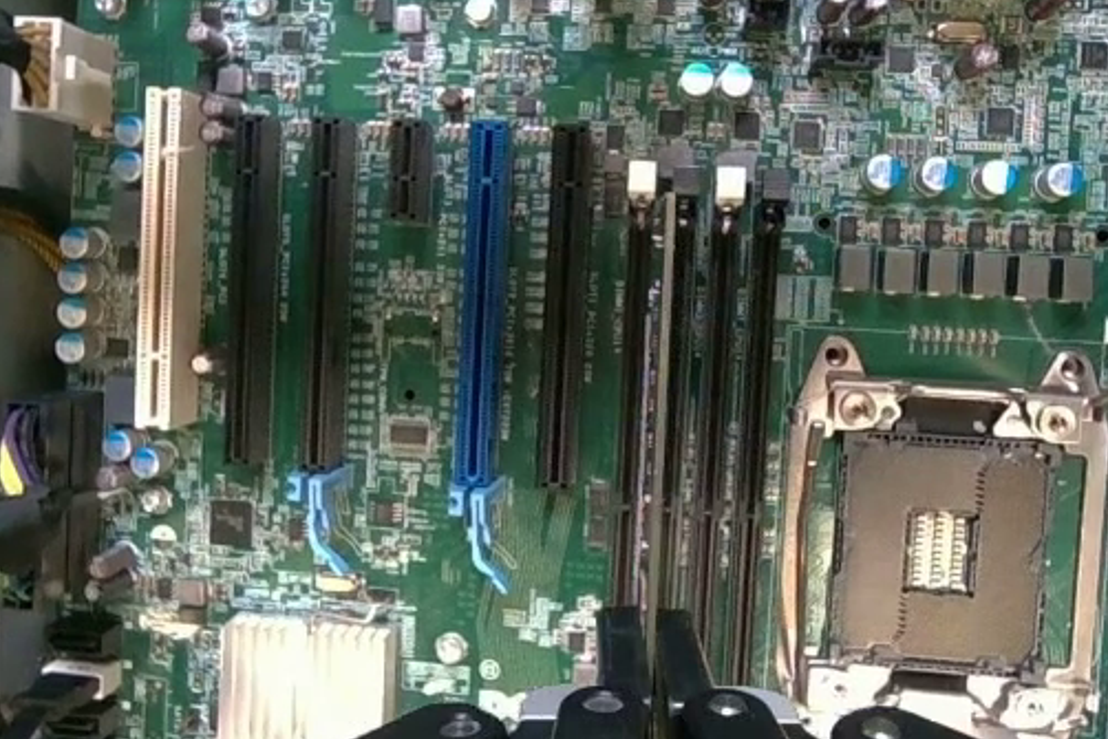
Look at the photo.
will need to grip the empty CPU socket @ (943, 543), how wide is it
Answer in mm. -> 48 mm
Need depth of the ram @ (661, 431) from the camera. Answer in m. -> 0.216 m
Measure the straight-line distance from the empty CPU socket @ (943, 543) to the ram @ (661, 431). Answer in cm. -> 7.5 cm
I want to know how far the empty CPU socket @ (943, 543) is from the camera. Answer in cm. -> 21.4 cm
